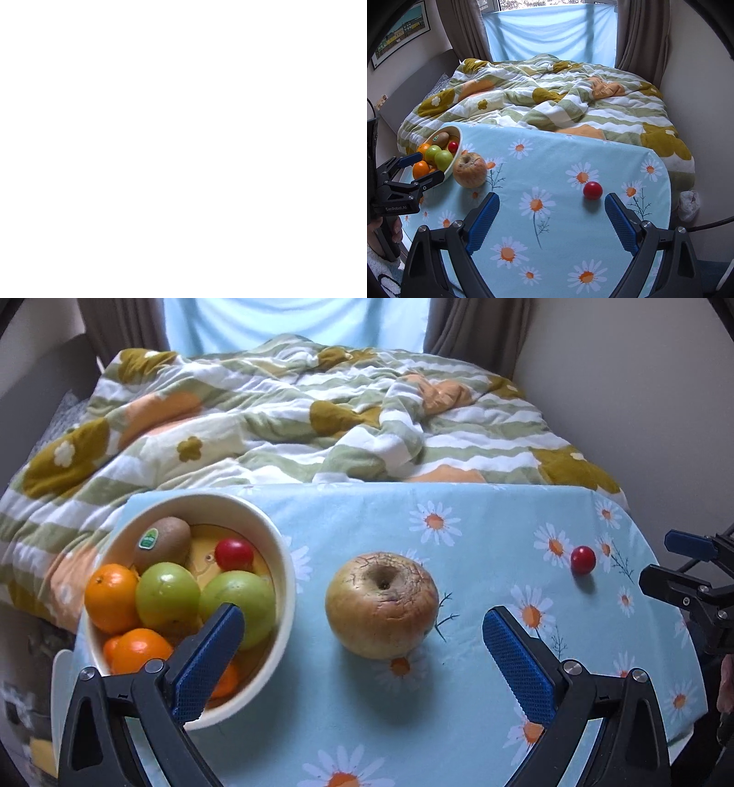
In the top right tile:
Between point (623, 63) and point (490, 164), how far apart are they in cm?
129.5

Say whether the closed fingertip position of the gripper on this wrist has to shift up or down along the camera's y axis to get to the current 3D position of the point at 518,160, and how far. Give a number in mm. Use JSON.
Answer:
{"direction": "up", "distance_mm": 29}

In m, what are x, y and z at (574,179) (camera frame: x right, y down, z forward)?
(0.044, 0.041, 0.254)

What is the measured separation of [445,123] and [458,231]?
20.16 inches

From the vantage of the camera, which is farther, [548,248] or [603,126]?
[603,126]

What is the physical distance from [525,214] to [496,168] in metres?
0.118

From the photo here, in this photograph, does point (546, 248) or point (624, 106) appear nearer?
point (546, 248)

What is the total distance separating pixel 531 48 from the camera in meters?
1.123

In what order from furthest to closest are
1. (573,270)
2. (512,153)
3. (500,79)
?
1. (500,79)
2. (512,153)
3. (573,270)

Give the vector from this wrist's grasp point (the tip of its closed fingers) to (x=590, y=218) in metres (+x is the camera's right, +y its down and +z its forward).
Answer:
(0.065, 0.067, 0.083)

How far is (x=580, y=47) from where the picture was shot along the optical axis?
102.5 cm

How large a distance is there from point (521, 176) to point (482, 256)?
0.176 meters

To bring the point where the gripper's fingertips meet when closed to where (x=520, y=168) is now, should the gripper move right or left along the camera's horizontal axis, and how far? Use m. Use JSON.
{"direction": "left", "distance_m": 0.062}

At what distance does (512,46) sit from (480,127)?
134.5 cm

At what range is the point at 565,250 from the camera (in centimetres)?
18.6

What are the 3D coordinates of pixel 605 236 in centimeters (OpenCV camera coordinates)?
(9.0, 13.1, 19.1)

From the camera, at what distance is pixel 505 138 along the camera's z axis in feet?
1.069

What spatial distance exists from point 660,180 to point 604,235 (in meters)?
0.161

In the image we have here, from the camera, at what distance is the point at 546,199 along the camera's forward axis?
239 mm

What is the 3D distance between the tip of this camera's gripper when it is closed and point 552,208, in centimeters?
11.2

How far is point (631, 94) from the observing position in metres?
0.668

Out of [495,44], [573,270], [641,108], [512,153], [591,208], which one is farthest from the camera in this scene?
[495,44]

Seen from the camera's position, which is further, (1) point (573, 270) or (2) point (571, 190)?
(2) point (571, 190)

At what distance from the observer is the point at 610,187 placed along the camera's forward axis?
238mm

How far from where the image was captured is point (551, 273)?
0.165 m

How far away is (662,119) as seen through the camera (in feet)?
1.628

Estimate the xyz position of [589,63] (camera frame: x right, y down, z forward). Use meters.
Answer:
(0.387, -0.926, 1.132)
